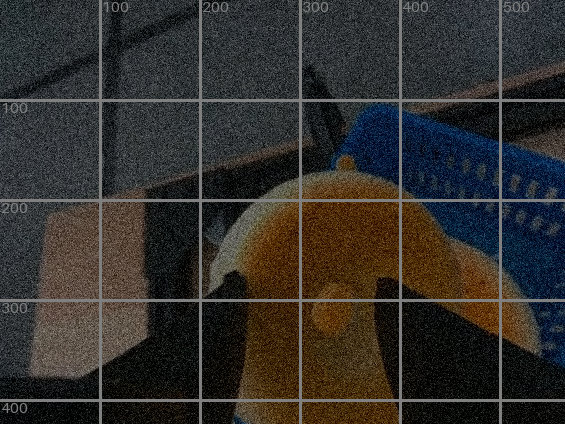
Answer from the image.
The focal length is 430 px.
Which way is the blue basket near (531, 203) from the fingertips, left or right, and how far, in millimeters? 102 millimeters to the right
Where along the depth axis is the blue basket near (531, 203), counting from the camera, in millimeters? 183 millimeters
